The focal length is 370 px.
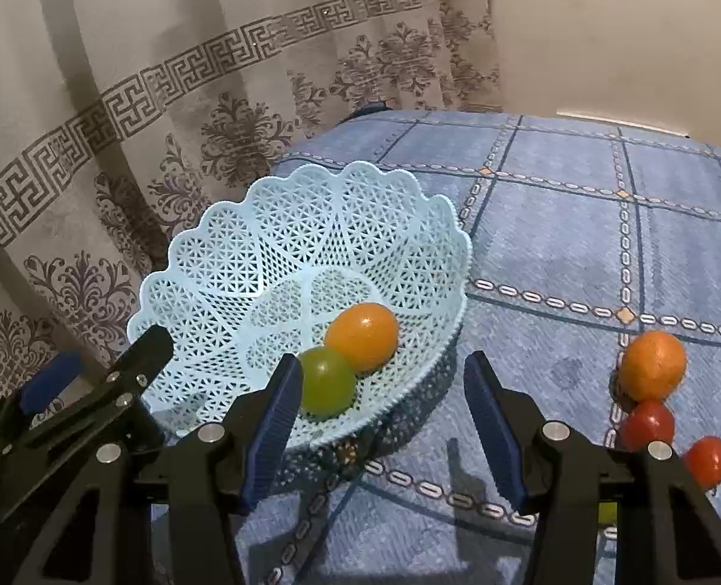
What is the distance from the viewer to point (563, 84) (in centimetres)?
78.9

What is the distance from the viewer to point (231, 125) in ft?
1.321

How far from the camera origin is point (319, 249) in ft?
0.928

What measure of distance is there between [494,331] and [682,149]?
33.9cm

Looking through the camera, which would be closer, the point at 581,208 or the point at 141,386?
the point at 141,386

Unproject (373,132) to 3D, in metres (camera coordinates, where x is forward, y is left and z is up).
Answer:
(0.423, -0.014, 0.196)

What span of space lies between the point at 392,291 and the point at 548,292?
0.336 ft

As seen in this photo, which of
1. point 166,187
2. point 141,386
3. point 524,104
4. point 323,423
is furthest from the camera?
point 524,104

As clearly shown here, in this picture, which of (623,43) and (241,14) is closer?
(241,14)

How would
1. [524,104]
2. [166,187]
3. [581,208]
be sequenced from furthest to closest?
[524,104]
[166,187]
[581,208]

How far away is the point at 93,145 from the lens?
0.923 ft

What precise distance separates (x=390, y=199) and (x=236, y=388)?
16.4cm

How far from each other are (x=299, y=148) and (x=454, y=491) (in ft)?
1.295

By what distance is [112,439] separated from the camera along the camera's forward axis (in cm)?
9.3

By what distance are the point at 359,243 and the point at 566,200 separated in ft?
0.567

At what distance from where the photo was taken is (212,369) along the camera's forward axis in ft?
0.745

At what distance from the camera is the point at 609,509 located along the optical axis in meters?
0.110

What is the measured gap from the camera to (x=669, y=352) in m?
0.130

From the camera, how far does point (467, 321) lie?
0.215 meters

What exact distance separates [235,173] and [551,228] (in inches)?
15.12

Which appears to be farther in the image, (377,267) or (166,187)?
(166,187)

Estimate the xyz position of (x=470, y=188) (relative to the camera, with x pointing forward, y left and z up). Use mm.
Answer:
(295, -93, 88)

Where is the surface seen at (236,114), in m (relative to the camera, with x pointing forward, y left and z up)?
(0.392, 0.154, 0.212)
